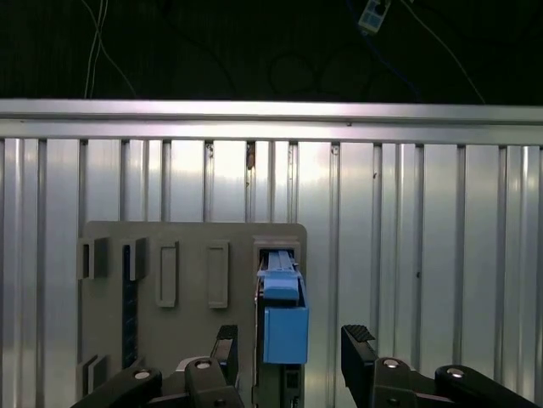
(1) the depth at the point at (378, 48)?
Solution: 1.135 meters
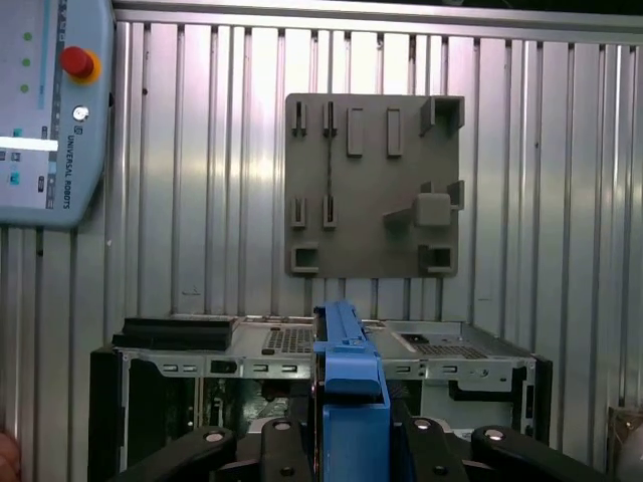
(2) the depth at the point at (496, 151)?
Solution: 0.490 meters
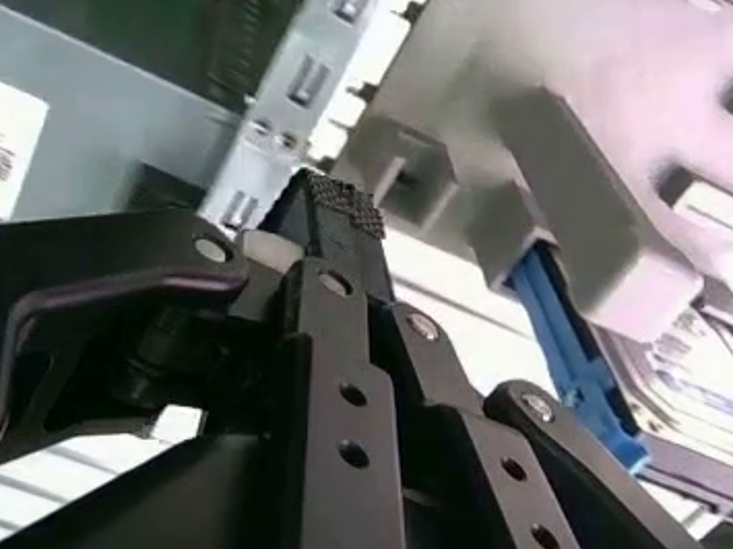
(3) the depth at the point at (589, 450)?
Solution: 0.114 meters
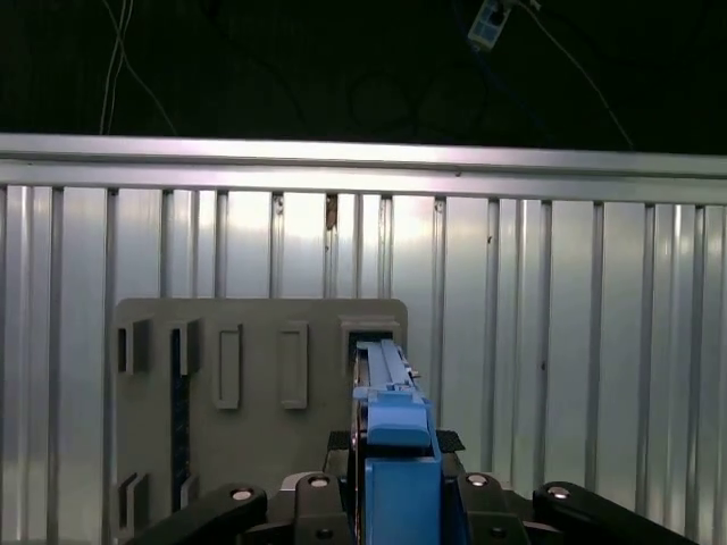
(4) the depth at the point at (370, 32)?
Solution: 1.151 meters
